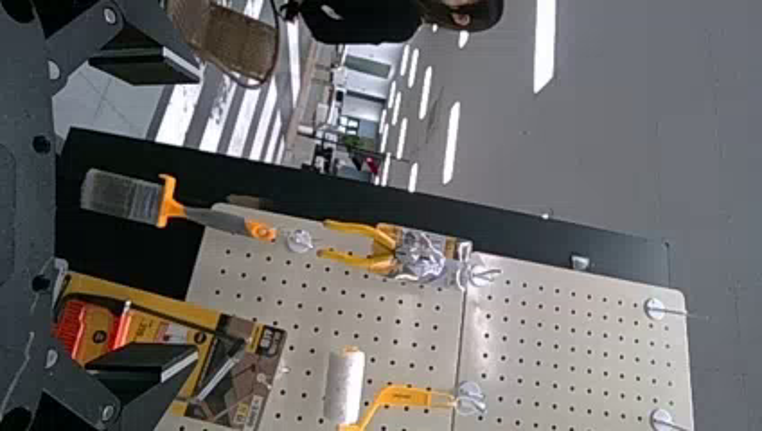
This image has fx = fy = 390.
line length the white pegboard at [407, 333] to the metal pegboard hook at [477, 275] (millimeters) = 139
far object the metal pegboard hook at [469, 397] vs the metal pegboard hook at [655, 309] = metal pegboard hook at [655, 309]
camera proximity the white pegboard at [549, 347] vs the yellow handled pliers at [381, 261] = yellow handled pliers
